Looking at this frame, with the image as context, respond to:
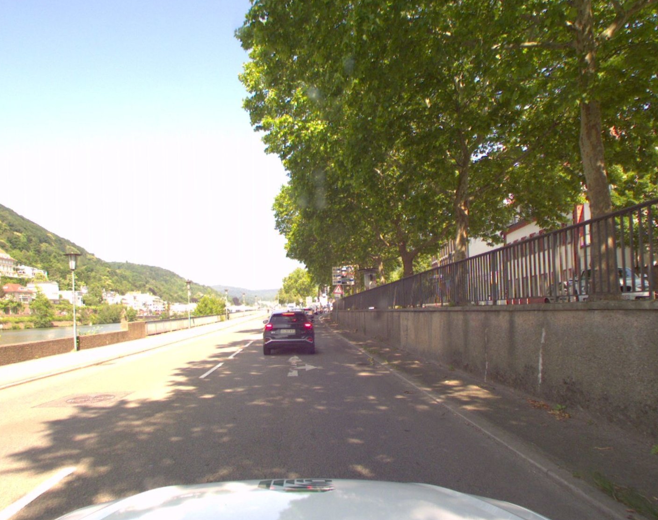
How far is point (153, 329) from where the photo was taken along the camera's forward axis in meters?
29.9

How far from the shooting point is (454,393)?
24.1 ft

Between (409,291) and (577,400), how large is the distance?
363 inches

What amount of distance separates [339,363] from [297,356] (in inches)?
96.7

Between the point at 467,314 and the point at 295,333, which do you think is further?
the point at 295,333

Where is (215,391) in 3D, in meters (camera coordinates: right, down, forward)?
(-2.15, 2.42, 8.15)

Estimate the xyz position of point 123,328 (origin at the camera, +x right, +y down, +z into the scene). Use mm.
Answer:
(-11873, 3822, 24806)

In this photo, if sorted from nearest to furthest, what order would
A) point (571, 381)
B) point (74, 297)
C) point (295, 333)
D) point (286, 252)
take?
point (571, 381)
point (295, 333)
point (74, 297)
point (286, 252)

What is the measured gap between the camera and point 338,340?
2077 centimetres

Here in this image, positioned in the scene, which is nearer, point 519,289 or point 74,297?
point 519,289

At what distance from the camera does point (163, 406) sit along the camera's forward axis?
688 centimetres

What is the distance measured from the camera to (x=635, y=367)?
4.84 m

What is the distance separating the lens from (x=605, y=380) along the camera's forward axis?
5275 mm

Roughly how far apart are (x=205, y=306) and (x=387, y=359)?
152 feet

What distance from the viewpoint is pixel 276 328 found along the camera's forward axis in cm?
1485

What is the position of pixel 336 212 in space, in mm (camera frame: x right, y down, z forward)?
(303, -2694, 27278)

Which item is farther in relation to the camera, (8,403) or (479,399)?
(8,403)

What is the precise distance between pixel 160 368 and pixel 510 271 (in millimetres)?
9146

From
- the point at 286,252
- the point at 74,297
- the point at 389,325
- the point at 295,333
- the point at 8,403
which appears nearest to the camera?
the point at 8,403

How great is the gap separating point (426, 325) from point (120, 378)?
26.1 feet

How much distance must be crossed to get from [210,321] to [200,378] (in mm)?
42386

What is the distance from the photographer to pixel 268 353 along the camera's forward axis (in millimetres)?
15155

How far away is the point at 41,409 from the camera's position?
22.7 ft
